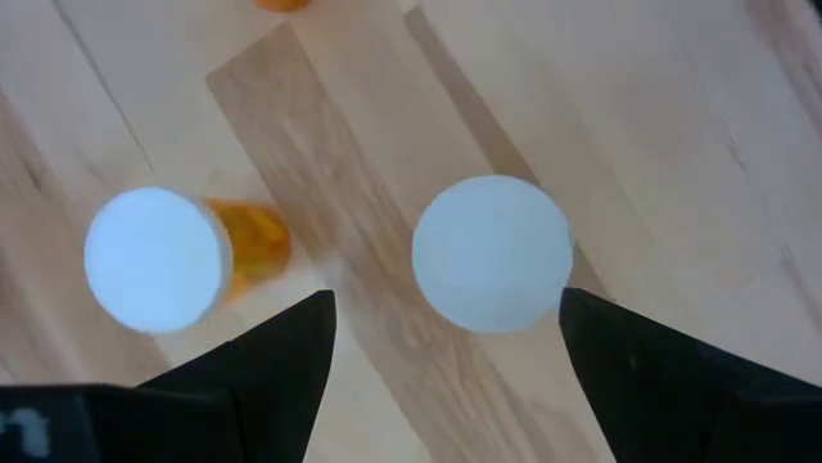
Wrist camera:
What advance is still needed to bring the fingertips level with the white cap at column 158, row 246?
1.9 centimeters
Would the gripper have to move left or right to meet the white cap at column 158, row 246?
Left
